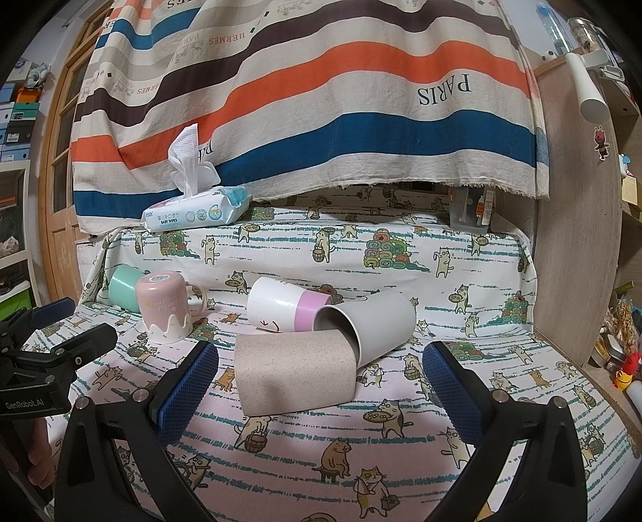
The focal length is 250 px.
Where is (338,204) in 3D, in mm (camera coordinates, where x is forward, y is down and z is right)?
(529, -147, 39)

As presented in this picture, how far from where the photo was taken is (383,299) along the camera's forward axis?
0.956 ft

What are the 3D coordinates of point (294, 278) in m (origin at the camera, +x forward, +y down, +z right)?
(0.402, 0.012, -0.044)

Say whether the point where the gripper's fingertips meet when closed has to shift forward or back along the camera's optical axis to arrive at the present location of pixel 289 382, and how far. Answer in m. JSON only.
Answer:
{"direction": "forward", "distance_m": 0.062}

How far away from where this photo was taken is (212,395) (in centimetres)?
22.2

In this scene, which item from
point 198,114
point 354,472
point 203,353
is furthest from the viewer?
point 198,114

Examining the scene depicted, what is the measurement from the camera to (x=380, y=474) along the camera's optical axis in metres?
0.139

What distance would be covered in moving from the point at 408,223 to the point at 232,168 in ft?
1.196

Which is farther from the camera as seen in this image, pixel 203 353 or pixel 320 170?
pixel 320 170

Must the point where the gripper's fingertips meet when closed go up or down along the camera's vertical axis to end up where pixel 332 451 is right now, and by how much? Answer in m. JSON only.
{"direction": "down", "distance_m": 0.113}

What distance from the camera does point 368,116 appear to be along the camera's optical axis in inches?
12.22

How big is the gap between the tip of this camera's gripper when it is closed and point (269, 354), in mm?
88

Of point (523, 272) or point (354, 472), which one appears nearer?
point (354, 472)

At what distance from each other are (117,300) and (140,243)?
134mm

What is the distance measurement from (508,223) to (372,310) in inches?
14.53

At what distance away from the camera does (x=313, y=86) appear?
344mm

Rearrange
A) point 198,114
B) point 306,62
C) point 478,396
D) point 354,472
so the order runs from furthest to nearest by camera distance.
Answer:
point 198,114 > point 306,62 > point 354,472 > point 478,396

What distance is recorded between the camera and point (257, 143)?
0.412 metres

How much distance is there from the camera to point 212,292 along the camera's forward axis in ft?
1.419

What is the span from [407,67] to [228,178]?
0.415 m

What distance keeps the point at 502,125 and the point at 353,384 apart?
40.7 centimetres

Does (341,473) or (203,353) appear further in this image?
(341,473)

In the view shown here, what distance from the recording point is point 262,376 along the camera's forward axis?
18.5 cm

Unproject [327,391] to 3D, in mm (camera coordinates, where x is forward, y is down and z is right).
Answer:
(203, 108, 5)

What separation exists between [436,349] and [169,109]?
0.585m

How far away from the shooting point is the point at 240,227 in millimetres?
406

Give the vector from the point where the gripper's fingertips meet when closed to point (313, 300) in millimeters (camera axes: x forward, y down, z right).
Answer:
(201, 3, -11)
